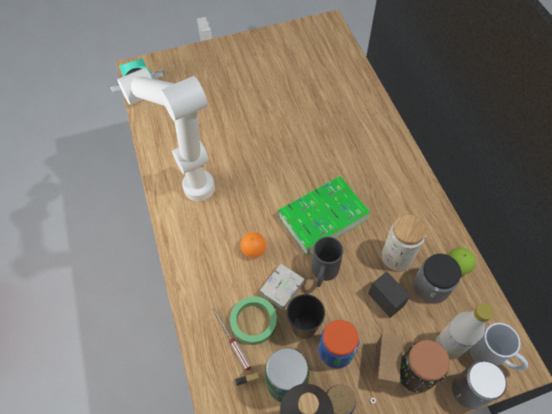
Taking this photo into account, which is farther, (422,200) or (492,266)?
(492,266)

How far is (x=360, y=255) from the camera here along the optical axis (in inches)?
47.85

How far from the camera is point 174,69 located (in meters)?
1.536

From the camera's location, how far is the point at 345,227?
3.990 feet

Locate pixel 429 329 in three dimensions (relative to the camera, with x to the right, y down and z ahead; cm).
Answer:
(34.0, 27.1, 112.3)

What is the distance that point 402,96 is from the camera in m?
1.707

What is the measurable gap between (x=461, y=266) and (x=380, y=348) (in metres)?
0.280

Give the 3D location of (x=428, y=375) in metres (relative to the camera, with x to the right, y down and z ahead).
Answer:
(0.287, 0.318, 0.955)

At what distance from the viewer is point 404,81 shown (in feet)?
5.442

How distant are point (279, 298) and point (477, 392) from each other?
0.439m

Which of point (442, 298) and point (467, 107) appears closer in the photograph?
point (442, 298)

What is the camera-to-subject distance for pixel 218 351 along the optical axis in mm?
1106

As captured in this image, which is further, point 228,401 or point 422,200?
point 422,200

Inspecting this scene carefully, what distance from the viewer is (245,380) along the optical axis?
3.482 feet

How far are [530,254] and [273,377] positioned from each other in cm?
73.8

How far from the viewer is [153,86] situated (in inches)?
39.51

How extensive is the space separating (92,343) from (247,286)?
0.974 m
